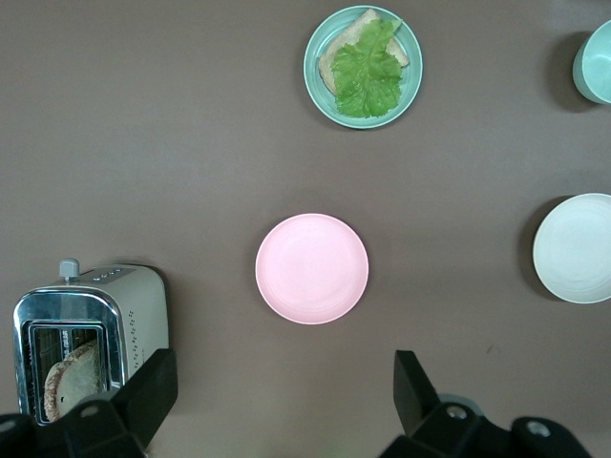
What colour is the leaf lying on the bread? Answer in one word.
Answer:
Green
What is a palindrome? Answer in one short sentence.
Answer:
A palindrome is a word or phrase that reads the same forwards and backwards.
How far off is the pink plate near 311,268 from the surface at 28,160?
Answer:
About 21.2 inches.
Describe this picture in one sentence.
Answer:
A robot gripper is over a grey-brown surface with a toaster holding bread, a pink plate, a plate of bread and lettuce, and white and pale green dishes at the right.
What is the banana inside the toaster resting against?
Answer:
It's bread in the toaster, not a banana.
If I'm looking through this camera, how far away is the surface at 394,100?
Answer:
The camera is 24.2 inches from the surface at 394,100.
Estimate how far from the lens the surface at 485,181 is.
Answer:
Estimated at 25.7 inches.
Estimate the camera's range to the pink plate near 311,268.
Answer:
Roughly 26.3 inches.
